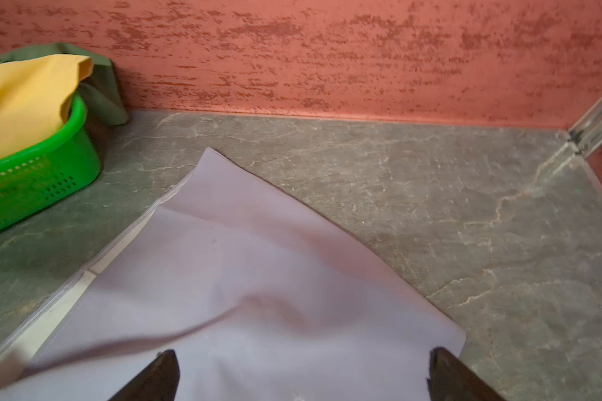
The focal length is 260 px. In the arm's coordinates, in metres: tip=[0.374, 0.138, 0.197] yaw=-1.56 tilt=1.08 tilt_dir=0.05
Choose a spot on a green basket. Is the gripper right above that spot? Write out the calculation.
Green basket: pixel (5, 191)
Spot straight below the gripper: (313, 397)
Offset right in the image ≈ -0.376 m
Offset up in the image ≈ 0.193 m
Image right, in the arm's axes = (cos(yaw), sin(yaw)) = (cos(-1.56), sin(-1.56)) = (0.011, -1.000)
Image up, in the arm's axes = (-sin(yaw), cos(yaw)) = (1.000, 0.011)
Move = offset right × image right + offset up × image up = -0.376 × (0.011, -1.000) + 0.193 × (1.000, 0.011) = (0.189, 0.378) m
New position = tip + move = (0.374, 0.138) + (0.189, 0.378) = (0.563, 0.516) m
Length of the move = √(0.189² + 0.378²) = 0.423 m
Lined up (within 0.02 m)? 0.423 ≥ 0.02, so no
